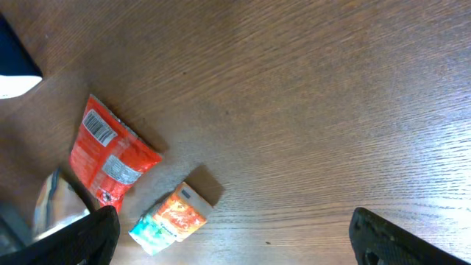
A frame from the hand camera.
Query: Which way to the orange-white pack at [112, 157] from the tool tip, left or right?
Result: Left.
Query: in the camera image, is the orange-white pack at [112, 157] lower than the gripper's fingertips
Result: No.
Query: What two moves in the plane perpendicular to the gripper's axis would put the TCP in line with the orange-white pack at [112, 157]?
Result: Left: 14.5 cm, then down: 7.4 cm.
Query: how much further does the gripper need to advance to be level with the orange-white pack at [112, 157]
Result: About 17.1 cm.
